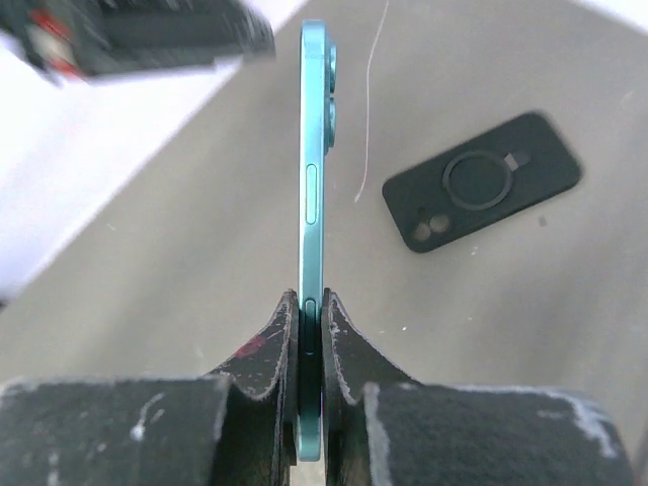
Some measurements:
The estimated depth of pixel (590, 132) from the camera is 32.8 centimeters.
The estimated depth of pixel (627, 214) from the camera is 30.2 centimeters.
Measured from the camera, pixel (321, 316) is 11.7 centimeters away.
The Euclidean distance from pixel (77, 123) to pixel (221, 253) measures 23.1 centimeters.
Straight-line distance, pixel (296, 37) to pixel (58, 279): 40.0 centimeters.
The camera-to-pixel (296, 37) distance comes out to 45.8 centimeters.
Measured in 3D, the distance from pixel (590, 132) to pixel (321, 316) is 32.9 centimeters.
